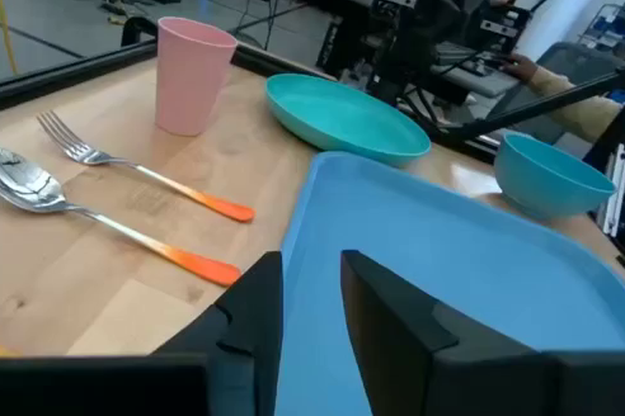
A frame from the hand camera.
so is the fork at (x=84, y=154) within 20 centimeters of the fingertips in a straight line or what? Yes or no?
No.

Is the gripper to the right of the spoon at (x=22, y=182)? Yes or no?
Yes.

